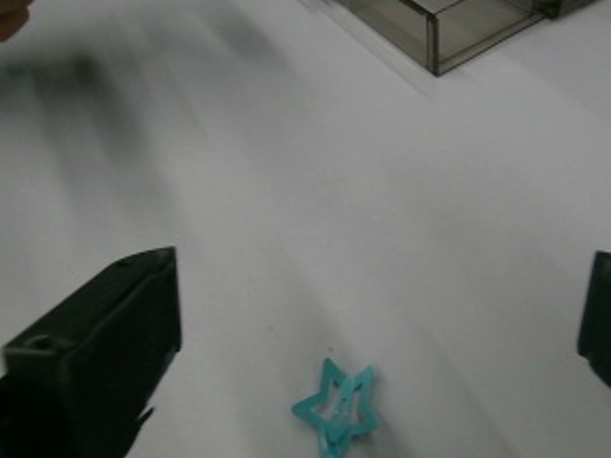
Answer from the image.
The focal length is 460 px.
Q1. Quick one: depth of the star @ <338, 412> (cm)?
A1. 13.7 centimetres

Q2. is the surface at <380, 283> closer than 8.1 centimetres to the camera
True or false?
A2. false

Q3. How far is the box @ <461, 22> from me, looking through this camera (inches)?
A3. 8.2 inches

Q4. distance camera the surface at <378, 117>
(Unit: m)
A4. 0.212 metres

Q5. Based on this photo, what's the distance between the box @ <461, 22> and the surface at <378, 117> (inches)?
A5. 2.3 inches

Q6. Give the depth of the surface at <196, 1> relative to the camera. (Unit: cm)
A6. 31.3 centimetres

